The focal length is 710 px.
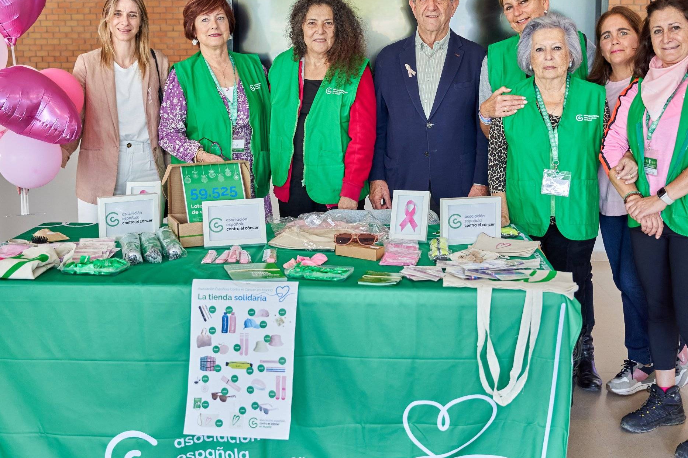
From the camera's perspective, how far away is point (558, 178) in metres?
2.54

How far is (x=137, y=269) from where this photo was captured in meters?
2.23

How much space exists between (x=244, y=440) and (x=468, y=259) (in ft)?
2.90

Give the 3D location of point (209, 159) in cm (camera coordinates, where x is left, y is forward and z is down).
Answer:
(54, 284, -28)

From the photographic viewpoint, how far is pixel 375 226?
104 inches

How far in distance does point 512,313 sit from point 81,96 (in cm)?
206

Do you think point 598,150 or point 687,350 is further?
point 687,350

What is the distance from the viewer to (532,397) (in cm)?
211

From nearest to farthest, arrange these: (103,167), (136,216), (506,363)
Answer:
(506,363)
(136,216)
(103,167)

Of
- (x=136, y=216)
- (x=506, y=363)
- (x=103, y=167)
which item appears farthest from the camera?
(x=103, y=167)

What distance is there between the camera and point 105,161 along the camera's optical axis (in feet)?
10.0

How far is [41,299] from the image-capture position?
210cm

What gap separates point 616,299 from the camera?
455 cm

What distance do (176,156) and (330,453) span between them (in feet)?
4.61

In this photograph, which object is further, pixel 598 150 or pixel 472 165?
pixel 472 165

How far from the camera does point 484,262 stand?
220 centimetres

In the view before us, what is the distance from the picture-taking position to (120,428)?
2.16 meters

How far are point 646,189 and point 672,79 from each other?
0.39 metres

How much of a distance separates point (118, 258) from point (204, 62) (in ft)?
3.49

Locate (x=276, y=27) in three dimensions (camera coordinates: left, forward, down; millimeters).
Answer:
(373, 3868, -1117)

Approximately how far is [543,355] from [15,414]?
1582 millimetres

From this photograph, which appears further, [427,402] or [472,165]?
[472,165]

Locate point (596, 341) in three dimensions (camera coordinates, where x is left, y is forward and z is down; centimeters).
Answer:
(-135, 378, 60)
